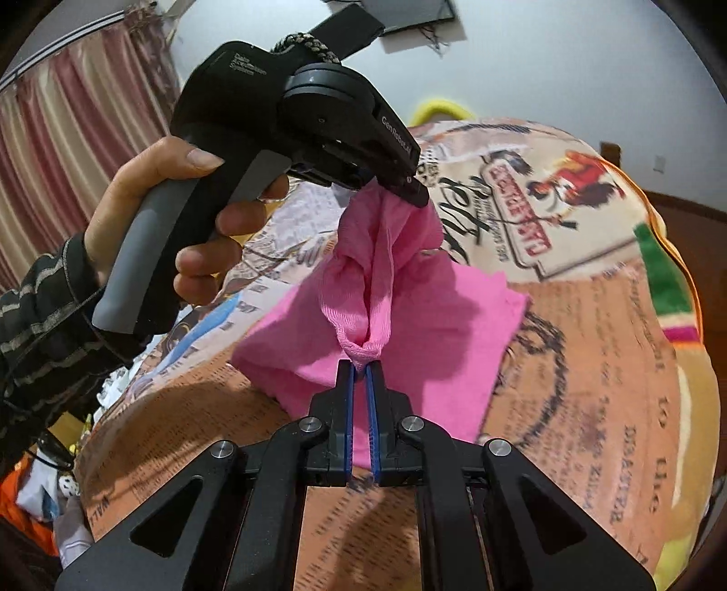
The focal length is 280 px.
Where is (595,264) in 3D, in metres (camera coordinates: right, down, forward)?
(0.275, -0.042, 0.231)

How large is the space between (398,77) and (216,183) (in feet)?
4.875

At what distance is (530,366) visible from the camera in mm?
196

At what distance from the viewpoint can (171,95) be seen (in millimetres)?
1345

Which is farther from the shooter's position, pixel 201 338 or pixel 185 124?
pixel 201 338

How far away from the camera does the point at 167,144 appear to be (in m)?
0.082

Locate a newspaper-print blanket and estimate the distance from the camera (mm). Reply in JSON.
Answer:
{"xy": [591, 364], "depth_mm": 156}

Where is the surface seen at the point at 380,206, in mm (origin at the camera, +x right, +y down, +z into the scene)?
(17, -61, 173)

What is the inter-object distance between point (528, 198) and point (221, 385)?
48.9 cm

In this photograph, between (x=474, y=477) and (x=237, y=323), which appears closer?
(x=474, y=477)

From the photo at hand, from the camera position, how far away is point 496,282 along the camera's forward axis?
29.0 cm

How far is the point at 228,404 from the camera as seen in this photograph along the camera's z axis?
0.199m

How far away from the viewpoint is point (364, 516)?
4.98 inches

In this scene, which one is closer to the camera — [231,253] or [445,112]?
[231,253]

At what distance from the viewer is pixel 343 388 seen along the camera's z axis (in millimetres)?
102

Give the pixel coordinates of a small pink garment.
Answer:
[427,318]

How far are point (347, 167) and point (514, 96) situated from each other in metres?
1.384

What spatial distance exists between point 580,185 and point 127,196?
521 mm

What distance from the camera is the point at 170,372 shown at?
0.253m
